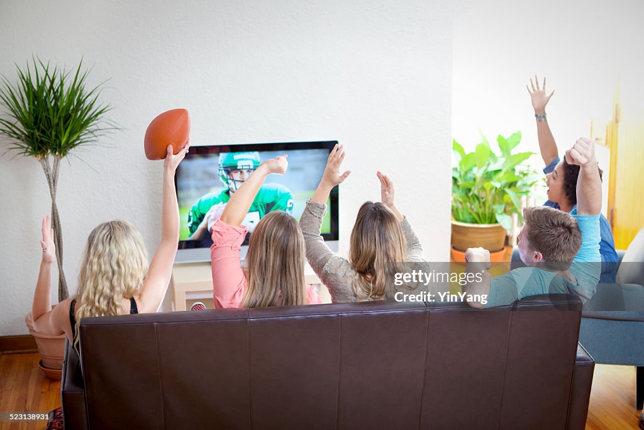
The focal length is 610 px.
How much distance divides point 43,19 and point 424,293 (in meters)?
2.50

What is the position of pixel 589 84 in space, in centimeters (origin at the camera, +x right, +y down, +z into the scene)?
(217, -106, 493)

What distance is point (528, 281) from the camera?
2055 mm

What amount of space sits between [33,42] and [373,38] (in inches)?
73.8

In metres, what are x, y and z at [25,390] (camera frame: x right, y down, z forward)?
(-1.51, 0.89, 3.09)

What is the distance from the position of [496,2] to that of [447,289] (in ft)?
7.86

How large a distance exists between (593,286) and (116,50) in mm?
2651

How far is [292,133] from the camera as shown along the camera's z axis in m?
3.60

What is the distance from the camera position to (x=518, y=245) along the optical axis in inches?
95.1

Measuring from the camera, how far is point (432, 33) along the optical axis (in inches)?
143

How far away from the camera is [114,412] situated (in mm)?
1789

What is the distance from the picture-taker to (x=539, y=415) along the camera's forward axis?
1996 millimetres

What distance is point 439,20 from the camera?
142 inches

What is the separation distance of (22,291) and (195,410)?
2.13 m

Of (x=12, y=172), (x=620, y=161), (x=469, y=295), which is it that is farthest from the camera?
(x=620, y=161)

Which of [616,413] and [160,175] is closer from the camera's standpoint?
[616,413]

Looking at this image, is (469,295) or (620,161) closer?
(469,295)

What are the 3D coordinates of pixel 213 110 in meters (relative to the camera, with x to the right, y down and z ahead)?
(-0.62, -0.60, 3.49)

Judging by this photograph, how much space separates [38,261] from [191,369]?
2085 mm

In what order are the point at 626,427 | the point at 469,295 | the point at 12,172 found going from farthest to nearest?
the point at 12,172, the point at 626,427, the point at 469,295

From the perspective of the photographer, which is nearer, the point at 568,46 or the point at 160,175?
the point at 160,175

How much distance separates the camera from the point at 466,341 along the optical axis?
1888mm

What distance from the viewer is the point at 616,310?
9.42 feet
